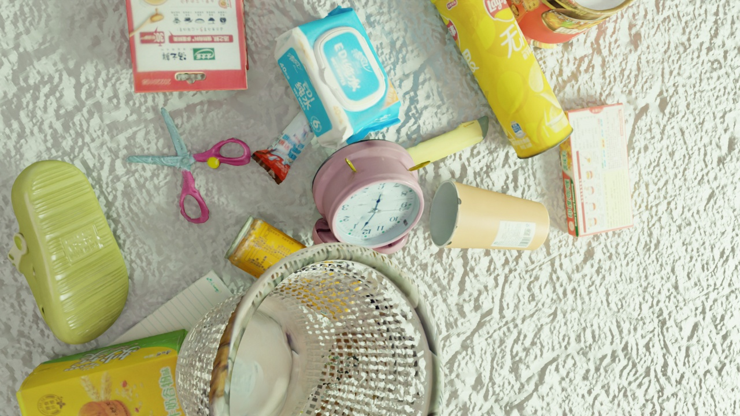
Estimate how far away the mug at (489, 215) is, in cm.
61.6
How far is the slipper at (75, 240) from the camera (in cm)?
54.3
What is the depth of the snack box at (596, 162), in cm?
65.6
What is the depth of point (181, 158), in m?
0.572
